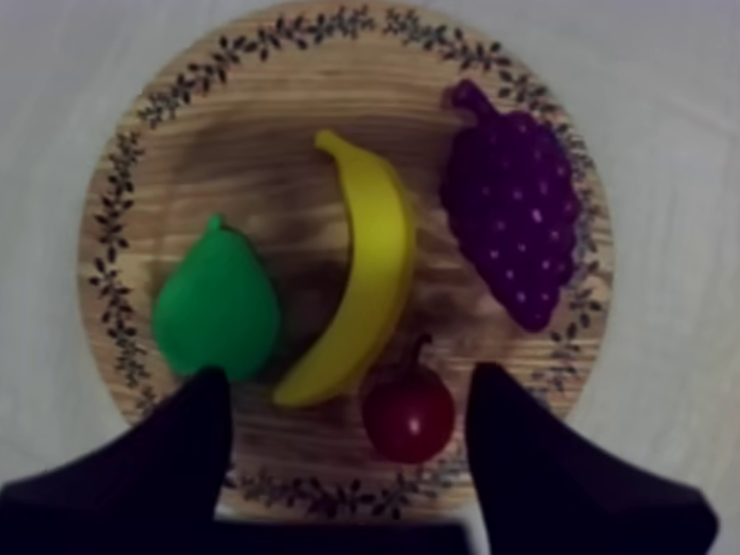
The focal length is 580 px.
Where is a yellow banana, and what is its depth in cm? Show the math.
Pixel: (368, 288)
Endpoints: (333, 396), (372, 153)
Size in pixels = sqrt((372 - 333)**2 + (396 - 153)**2) = 246 px
True size ~ 12.7 cm
Distance = focal length * true size / size in pixels = 580 * 12.7 / 246 = 29.9 cm
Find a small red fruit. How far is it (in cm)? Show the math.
Pixel: (409, 415)
Endpoints: (363, 420), (447, 389)
Size in pixels = sqrt((447 - 363)**2 + (420 - 389)**2) = 90 px
True size ~ 4.5 cm
Distance = focal length * true size / size in pixels = 580 * 4.5 / 90 = 29.0 cm
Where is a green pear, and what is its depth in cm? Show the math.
Pixel: (216, 307)
Endpoints: (177, 376), (260, 261)
Size in pixels = sqrt((260 - 177)**2 + (376 - 261)**2) = 142 px
True size ~ 7.2 cm
Distance = focal length * true size / size in pixels = 580 * 7.2 / 142 = 29.4 cm
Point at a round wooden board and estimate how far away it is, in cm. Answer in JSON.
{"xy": [259, 161], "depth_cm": 31.4}
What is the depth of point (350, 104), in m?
0.312
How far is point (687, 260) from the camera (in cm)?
31.6
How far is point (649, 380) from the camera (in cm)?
31.6
